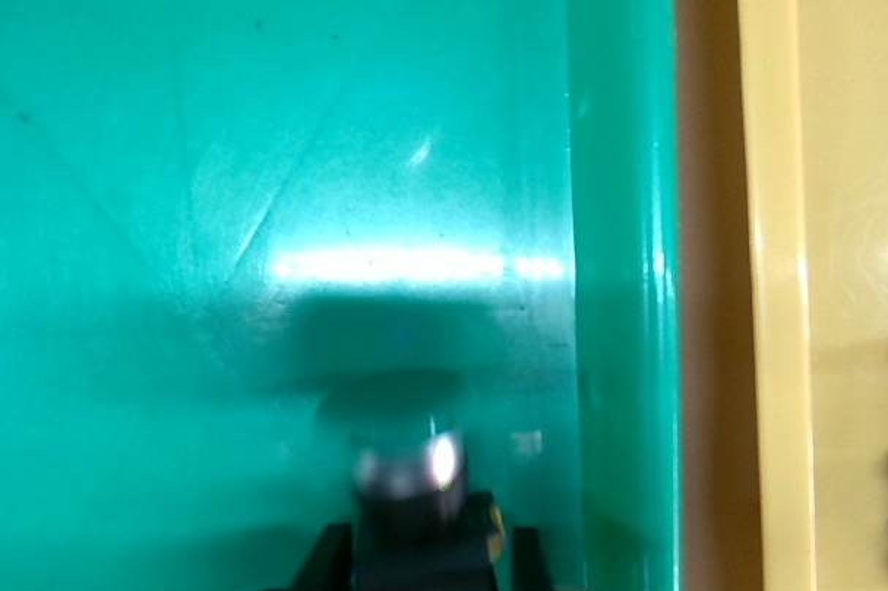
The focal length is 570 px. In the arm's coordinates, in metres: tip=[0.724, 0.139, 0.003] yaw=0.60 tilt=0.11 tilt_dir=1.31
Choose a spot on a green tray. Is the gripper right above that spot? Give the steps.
Green tray: pixel (268, 201)
Going straight down, the gripper lands at: (434, 559)
Offset right in the picture: about -0.045 m
Offset up in the picture: about 0.103 m
Picture right, in the arm's axes = (cos(yaw), sin(yaw)) = (cos(0.60), sin(0.60)) = (0.825, 0.565)
Picture up, in the arm's axes = (-sin(yaw), cos(yaw)) = (-0.565, 0.825)
Move = offset right * picture right + offset up * picture up = -0.045 * (0.825, 0.565) + 0.103 * (-0.565, 0.825) = (-0.095, 0.060) m
New position = tip + move = (0.724, 0.139) + (-0.095, 0.060) = (0.629, 0.199) m
Distance to move = sqrt((-0.095)^2 + 0.060^2) = 0.112 m
Lined up (within 0.02 m)? 0.112 >= 0.02, so no
